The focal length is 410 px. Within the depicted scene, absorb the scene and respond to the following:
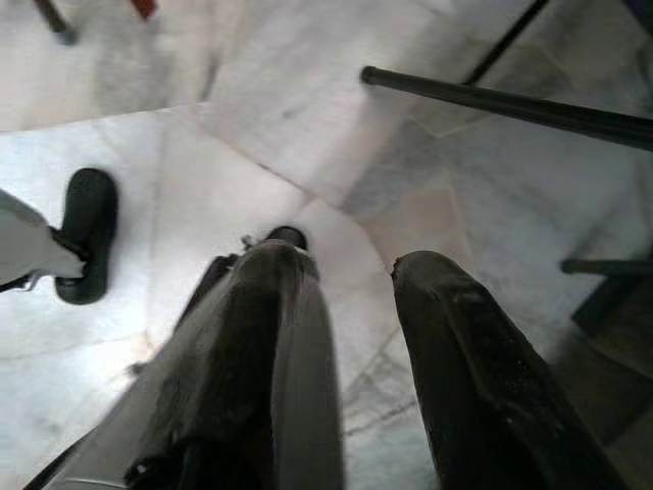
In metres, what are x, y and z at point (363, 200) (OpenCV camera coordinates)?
(0.067, -0.059, 0.621)

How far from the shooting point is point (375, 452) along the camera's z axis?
0.668m

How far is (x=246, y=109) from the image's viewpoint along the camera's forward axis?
59.3 centimetres

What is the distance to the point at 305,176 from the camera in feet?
2.006

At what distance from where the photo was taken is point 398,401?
0.660m

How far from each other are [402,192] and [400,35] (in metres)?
0.228

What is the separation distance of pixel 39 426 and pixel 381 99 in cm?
72.3

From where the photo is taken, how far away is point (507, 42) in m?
0.430

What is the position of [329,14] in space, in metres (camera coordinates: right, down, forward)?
(0.014, -0.323, 0.582)

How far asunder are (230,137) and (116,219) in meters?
0.207

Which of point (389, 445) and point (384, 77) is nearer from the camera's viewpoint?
point (384, 77)

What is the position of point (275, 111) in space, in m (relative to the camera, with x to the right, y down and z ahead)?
(-0.064, -0.187, 0.596)

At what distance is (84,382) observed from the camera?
62.8 cm

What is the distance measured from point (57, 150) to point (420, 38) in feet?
1.806

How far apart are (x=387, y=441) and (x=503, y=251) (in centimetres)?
36.3

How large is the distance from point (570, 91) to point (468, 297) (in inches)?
27.27

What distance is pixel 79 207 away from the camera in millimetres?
569

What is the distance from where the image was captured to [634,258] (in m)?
0.654

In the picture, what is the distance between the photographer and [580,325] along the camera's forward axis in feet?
2.054
